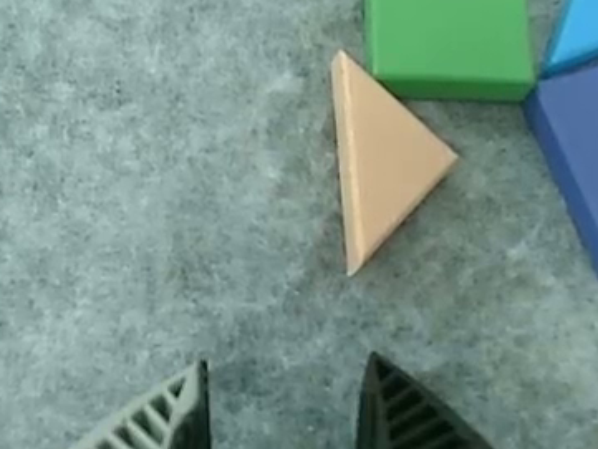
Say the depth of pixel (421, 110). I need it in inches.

The depth of pixel (421, 110) is 6.7 in.

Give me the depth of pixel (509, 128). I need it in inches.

Pixel (509, 128) is at a depth of 6.7 in.

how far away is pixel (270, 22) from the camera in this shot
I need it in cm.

The camera sees pixel (270, 22) at a depth of 17.3 cm.

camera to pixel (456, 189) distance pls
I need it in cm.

The range from the camera to pixel (456, 189) is 16.5 cm.

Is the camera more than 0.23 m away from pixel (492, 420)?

no

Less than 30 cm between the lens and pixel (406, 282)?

yes

